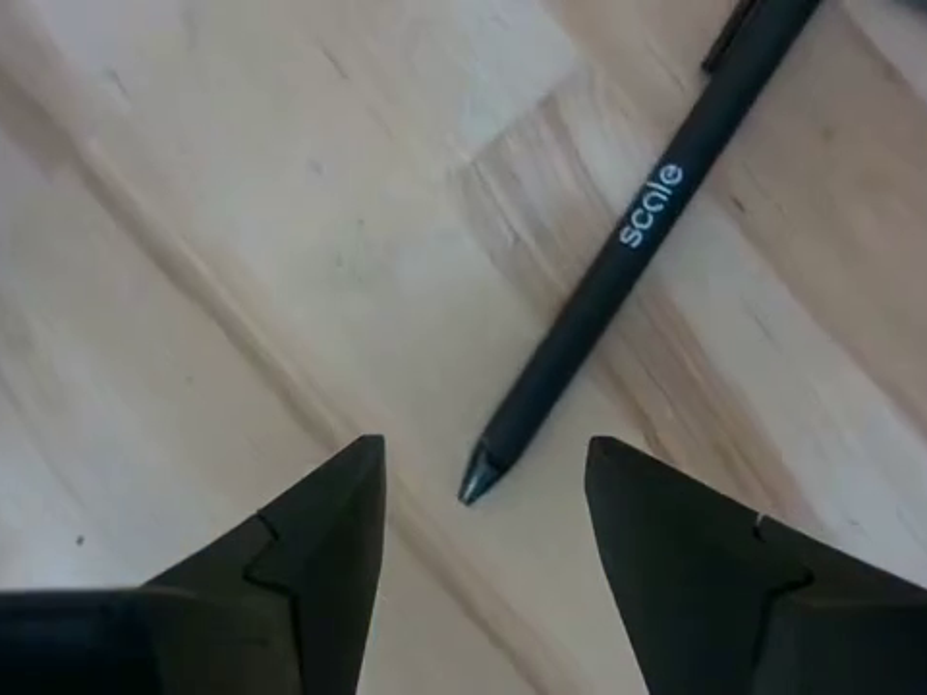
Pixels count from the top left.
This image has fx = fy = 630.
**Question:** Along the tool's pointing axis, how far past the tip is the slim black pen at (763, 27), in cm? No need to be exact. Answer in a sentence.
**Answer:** The slim black pen at (763, 27) lies ahead of the gripper tips, along the gripper axis, by 5 centimeters.

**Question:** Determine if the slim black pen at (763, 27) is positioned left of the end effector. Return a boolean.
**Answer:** False

